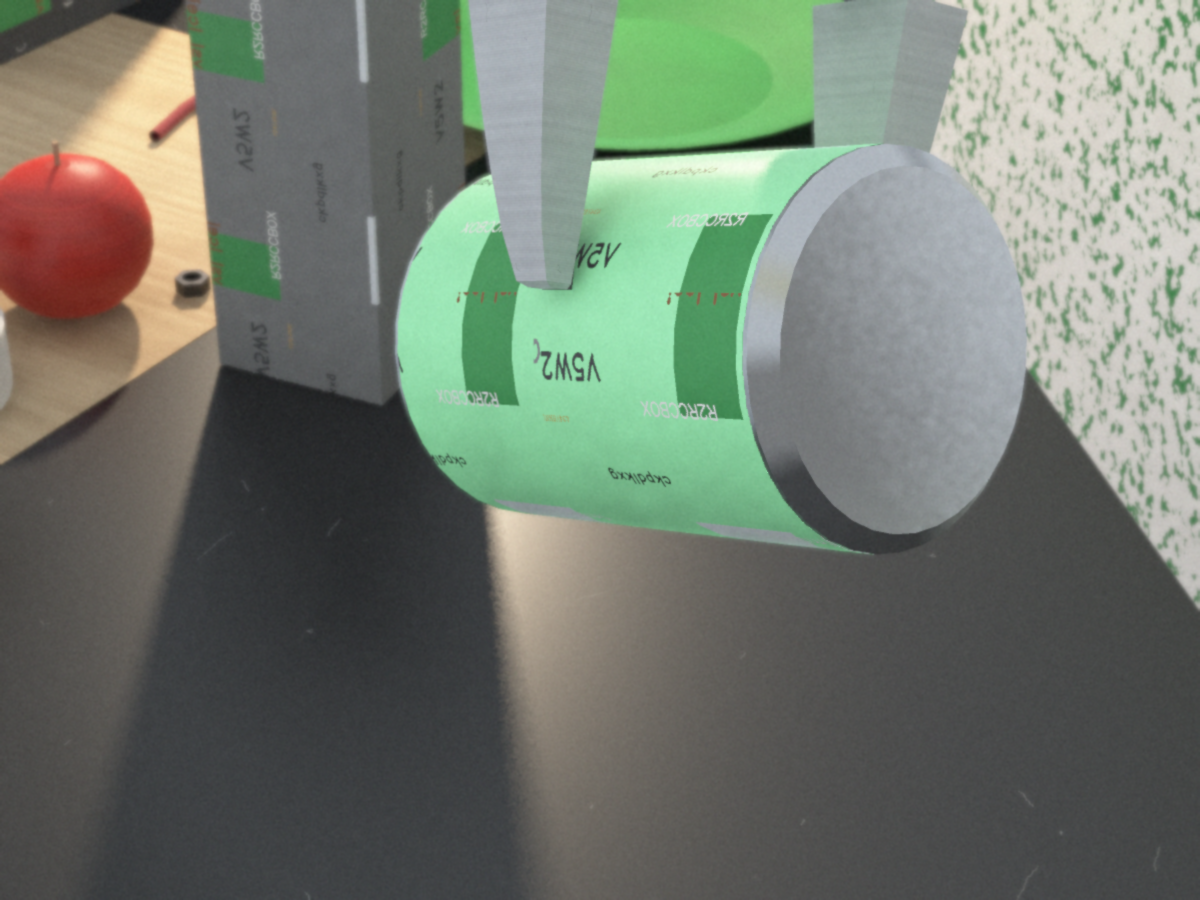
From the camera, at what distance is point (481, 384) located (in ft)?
1.482

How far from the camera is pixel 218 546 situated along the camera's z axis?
83.2cm

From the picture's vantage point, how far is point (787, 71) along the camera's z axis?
3.840 feet

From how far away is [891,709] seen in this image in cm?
75.8

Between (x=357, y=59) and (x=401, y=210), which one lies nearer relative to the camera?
(x=357, y=59)

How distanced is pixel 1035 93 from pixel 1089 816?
0.525 meters

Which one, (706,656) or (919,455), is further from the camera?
(706,656)

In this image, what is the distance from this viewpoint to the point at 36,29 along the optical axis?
1195 mm

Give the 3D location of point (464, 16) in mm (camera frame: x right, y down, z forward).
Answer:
(-71, -226, 1210)

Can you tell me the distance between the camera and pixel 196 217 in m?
1.045

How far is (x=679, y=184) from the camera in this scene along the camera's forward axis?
0.428 meters

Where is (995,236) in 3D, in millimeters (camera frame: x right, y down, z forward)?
(73, -40, 429)

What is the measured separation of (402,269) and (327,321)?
0.036 metres

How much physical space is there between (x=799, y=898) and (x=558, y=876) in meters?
0.072

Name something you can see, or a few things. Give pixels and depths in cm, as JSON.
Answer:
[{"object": "nut", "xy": [192, 283], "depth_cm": 97.9}]

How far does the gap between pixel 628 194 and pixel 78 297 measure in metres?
0.547

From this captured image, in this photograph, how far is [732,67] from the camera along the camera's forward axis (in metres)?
1.180

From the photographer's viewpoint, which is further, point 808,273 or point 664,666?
point 664,666
